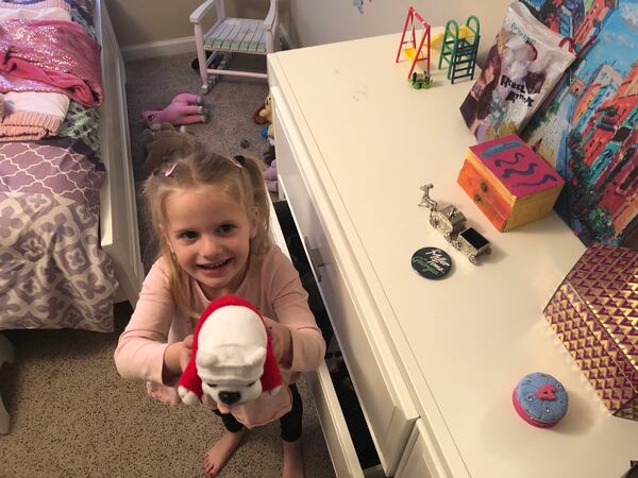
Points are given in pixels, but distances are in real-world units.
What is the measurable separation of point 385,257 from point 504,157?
24 centimetres

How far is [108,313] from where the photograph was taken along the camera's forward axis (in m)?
1.29

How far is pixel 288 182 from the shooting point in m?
1.23

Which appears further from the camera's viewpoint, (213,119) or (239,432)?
(213,119)

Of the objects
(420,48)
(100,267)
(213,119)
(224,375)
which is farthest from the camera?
(213,119)

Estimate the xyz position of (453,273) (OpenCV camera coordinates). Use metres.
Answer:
(0.19, 0.05, 0.69)

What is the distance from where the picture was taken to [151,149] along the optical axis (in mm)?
1839

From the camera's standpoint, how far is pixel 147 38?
8.21ft

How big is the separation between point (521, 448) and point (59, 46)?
62.7 inches

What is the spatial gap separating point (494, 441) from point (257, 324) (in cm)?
29

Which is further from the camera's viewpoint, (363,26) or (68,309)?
(363,26)

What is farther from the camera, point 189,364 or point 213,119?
point 213,119

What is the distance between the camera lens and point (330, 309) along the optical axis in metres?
0.97

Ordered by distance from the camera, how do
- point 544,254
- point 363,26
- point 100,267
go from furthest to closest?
point 363,26 → point 100,267 → point 544,254

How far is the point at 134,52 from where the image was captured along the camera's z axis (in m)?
2.50

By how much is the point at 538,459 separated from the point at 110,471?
1.07 metres

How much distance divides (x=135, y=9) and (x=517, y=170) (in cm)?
226

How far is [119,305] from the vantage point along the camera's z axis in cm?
150

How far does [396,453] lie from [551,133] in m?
0.53

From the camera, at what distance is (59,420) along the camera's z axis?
1305mm

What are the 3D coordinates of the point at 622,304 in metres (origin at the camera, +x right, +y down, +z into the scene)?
(0.34, 0.07, 0.55)

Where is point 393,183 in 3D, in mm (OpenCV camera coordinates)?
(122, -91, 808)

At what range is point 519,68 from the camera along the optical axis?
79 centimetres
